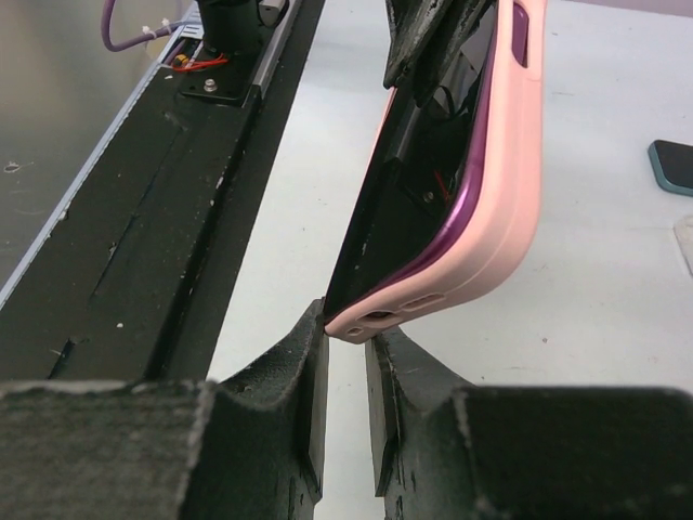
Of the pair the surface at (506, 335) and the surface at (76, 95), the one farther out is the surface at (76, 95).
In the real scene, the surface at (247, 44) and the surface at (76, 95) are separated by 191 millimeters, point to point.
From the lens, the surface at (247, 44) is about 483 millimeters away.
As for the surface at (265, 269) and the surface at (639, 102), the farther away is the surface at (639, 102).
